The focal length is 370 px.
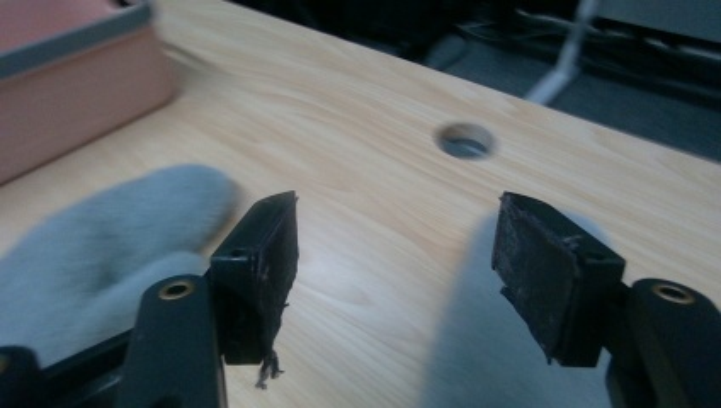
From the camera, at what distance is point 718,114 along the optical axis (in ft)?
4.19

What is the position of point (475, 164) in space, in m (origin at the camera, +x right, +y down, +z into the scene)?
(0.091, -0.032, 0.289)

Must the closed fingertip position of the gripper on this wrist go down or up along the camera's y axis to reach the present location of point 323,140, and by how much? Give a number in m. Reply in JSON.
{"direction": "up", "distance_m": 0.064}

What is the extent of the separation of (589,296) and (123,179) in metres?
0.33

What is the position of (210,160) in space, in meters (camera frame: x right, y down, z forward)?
(-0.123, -0.037, 0.305)

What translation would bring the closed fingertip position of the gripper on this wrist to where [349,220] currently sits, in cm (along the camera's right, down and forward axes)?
(-1.6, 0.2, 14.4)

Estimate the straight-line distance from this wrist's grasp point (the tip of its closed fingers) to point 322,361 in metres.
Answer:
0.11

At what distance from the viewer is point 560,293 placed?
0.233ft

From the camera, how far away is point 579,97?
4.549 ft

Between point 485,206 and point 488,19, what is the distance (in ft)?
5.53

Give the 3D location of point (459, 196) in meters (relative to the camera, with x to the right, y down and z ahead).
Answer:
(0.073, -0.006, 0.267)

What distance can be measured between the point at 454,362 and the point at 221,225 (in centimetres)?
16.7

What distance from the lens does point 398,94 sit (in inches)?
14.17

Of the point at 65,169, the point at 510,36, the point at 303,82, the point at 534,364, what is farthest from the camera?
the point at 510,36

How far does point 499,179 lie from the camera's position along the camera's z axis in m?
0.28

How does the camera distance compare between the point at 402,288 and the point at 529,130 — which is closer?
the point at 402,288

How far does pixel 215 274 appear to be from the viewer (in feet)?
0.23

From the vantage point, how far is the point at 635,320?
6.0 centimetres

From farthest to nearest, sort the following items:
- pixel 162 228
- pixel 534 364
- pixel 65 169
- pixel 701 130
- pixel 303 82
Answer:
pixel 701 130 > pixel 303 82 > pixel 65 169 > pixel 162 228 > pixel 534 364

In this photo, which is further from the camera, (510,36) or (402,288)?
(510,36)

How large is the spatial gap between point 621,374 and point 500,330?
0.488ft

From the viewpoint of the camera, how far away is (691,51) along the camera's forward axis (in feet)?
4.19

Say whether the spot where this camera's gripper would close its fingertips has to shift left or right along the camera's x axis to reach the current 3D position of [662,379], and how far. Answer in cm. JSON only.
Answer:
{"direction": "right", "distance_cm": 3.2}

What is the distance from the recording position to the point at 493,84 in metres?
1.47

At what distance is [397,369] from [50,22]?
1.725 ft

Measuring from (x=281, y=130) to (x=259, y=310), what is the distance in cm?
27.4
